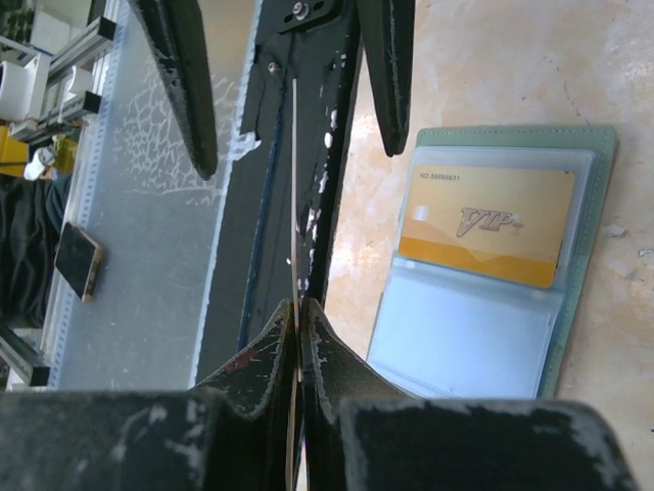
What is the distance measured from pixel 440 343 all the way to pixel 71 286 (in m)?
0.548

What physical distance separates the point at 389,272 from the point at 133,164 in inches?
16.42

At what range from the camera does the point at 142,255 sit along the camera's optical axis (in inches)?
19.45

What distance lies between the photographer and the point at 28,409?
0.104ft

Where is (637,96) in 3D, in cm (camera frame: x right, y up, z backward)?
(13.8, 6.6, -20.0)

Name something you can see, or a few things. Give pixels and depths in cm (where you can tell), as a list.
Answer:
- sage-green card holder (492,230): 22.3 cm
- gold-yellow credit card (294,195)

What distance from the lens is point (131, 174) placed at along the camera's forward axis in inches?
21.58

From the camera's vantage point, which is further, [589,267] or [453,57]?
[453,57]

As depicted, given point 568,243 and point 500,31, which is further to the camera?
point 500,31

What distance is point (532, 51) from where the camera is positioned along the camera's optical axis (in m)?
0.235

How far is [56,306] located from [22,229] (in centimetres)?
36.7

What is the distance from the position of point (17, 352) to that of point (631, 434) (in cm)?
84.5

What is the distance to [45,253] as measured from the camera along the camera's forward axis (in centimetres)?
93.7

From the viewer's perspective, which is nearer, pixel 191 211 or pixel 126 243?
pixel 191 211

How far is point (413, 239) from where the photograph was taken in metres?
0.254

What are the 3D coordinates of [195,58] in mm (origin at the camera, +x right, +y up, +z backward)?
(-35, 50, -116)

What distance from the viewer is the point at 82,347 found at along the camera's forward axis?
0.572 m

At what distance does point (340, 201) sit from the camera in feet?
1.024
